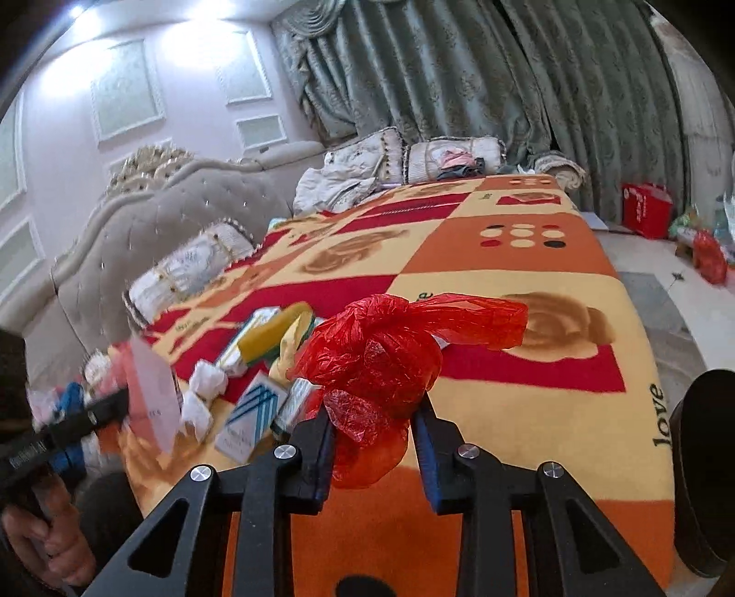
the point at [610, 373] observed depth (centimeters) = 16.0
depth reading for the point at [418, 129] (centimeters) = 163.1
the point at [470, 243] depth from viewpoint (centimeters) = 41.9
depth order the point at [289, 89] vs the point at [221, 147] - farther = point at [289, 89]
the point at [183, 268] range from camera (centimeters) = 95.0
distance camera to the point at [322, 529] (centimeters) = 14.1
